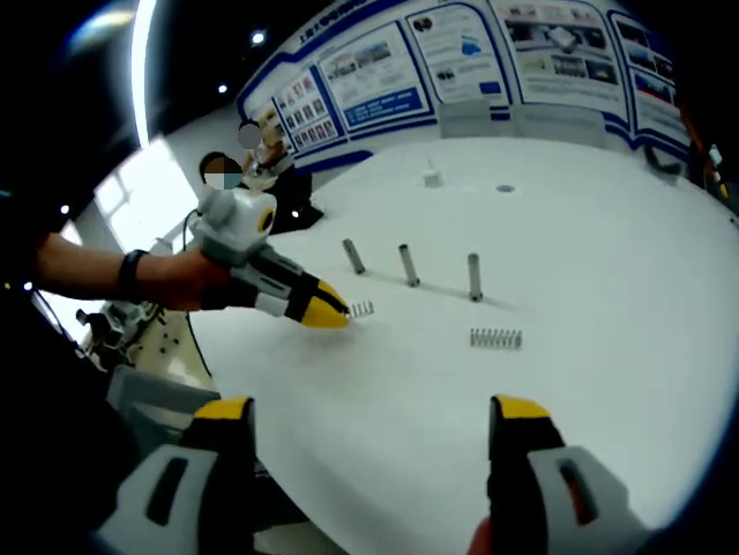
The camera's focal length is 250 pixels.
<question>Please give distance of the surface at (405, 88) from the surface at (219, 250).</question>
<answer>241.4 cm</answer>
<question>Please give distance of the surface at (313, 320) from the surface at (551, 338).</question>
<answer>23.9 cm</answer>
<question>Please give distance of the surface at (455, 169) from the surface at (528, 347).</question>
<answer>54.6 cm</answer>
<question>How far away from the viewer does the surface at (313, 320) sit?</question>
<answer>23.7 cm</answer>
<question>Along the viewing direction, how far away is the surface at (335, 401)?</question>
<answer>22.0 cm</answer>
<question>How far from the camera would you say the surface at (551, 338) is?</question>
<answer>18.5 cm</answer>
